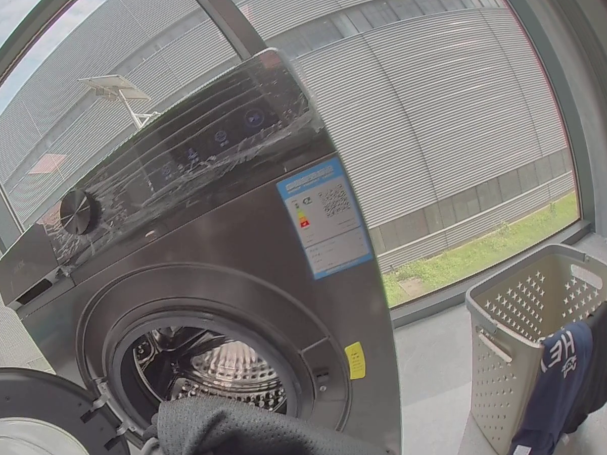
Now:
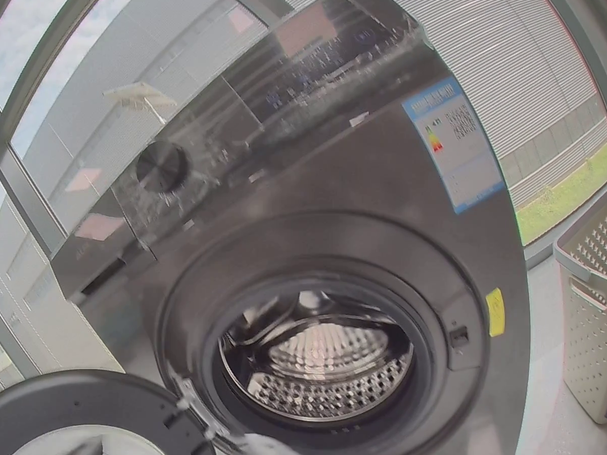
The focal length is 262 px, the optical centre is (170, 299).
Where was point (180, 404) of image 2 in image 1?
[97, 403]
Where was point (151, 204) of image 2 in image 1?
[70, 241]
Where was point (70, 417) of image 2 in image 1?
[1, 408]
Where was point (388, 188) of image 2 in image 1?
[257, 254]
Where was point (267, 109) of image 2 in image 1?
[161, 180]
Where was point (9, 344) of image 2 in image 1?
out of view
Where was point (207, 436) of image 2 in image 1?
[120, 431]
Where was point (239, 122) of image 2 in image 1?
[139, 187]
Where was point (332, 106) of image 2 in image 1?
[211, 183]
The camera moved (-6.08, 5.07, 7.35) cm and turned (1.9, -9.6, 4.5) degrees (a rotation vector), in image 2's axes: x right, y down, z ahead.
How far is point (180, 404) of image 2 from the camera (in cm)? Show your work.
In image 1: (97, 403)
Lens distortion: too large to triangulate
Estimated depth: about 40.5 cm
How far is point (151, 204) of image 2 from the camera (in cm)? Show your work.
In image 1: (70, 241)
Lens distortion: small
Corrected for the turn = (70, 241) rotated by (-1.9, 9.6, -4.5) degrees = (114, 259)
Disparity in y = 259 - 204 = 55 px
Pixels from centre = 259 - 299 = -40 px
Depth = (focal length * move down - pixels from centre * move ahead) / disparity = (262 * 5.07 - (-40) * 7.35) / 55 = (1328.34 - (-294)) / 55 = 1622.34 / 55 = 29.5 cm
